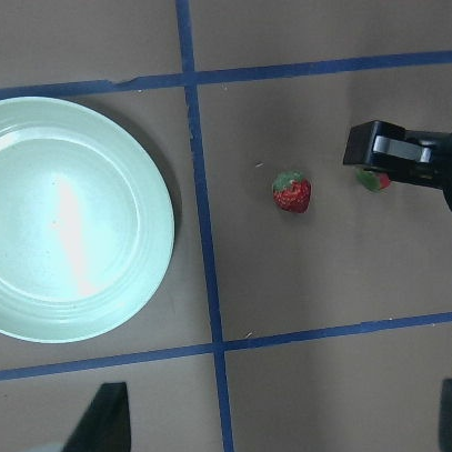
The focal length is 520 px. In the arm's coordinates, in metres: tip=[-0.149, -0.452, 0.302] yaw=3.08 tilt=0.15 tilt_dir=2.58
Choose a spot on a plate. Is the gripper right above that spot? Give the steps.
Plate: at (43, 213)
Where the gripper would land: (221, 215)
Gap right in the picture ≈ -0.146 m
Gap up in the picture ≈ 0.008 m
Picture right, in the arm's axes = (cos(yaw), sin(yaw)) = (cos(3.08), sin(3.08)) = (-0.998, 0.062)
Picture up, in the arm's axes = (-sin(yaw), cos(yaw)) = (-0.062, -0.998)
Move = gap right × picture right + gap up × picture up = -0.146 × (-0.998, 0.062) + 0.008 × (-0.062, -0.998) = (0.145, -0.017) m
Goal = tip + move = (-0.149, -0.452) + (0.145, -0.017) = (-0.004, -0.469) m
Length of the move = √(0.145² + (-0.017)²) = 0.146 m
Lined up (within 0.02 m)? 0.146 ≥ 0.02, so no
